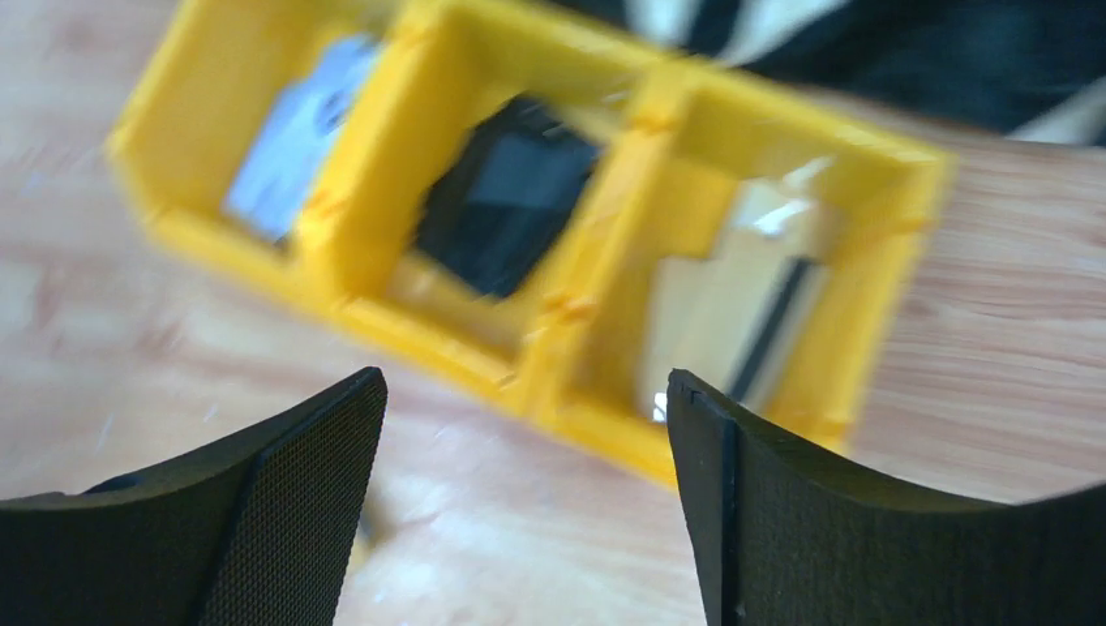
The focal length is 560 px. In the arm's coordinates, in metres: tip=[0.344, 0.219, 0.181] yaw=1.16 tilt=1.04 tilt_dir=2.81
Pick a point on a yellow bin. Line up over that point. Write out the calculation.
Yellow bin: pixel (701, 129)
Where the gripper would land: (564, 392)
Gap right in the image: about 0.065 m
Gap up in the image: about 0.128 m
Image right, in the arm's axes = (cos(yaw), sin(yaw)) = (cos(1.16), sin(1.16)) = (0.399, 0.917)
Image up, in the arm's axes = (-sin(yaw), cos(yaw)) = (-0.917, 0.399)
Move = gap right * image right + gap up * image up = 0.065 * (0.399, 0.917) + 0.128 * (-0.917, 0.399) = (-0.091, 0.111) m
Target = tip + move = (0.344, 0.219) + (-0.091, 0.111) = (0.253, 0.330) m
Length of the move = sqrt((-0.091)^2 + 0.111^2) = 0.144 m
Lined up before the move (within 0.02 m)? 0.144 >= 0.02, so no
